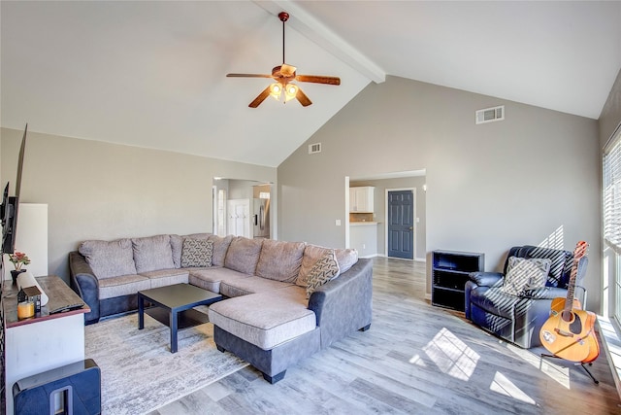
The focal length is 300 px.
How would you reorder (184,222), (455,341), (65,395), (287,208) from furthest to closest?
(287,208) > (184,222) > (455,341) > (65,395)

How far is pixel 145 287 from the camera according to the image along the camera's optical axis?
162 inches

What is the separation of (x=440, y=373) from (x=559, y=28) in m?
2.70

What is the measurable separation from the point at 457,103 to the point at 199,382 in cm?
465

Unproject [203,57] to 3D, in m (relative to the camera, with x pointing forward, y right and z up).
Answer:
(3.75, -1.34, 1.86)

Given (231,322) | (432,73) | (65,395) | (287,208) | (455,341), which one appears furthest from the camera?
(287,208)

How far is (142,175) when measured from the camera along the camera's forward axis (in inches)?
199

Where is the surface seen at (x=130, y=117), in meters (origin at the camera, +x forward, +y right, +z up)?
(4.34, -2.59, 1.30)

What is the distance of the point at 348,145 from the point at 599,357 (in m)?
4.43

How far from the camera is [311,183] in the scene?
6.49 metres

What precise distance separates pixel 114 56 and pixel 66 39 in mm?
429

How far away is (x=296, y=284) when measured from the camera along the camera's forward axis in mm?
3725

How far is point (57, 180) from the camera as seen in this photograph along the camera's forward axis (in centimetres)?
423

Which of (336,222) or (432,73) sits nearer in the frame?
(432,73)

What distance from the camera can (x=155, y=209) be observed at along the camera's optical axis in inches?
205

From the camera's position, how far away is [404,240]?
8.56 m

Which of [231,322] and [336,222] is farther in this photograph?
[336,222]

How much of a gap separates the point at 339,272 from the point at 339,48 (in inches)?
111

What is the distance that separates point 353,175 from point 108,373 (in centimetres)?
457

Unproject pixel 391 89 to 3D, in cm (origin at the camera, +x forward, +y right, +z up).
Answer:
(512, 138, 200)

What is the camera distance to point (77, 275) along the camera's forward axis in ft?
11.5

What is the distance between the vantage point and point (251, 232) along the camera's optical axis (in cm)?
884
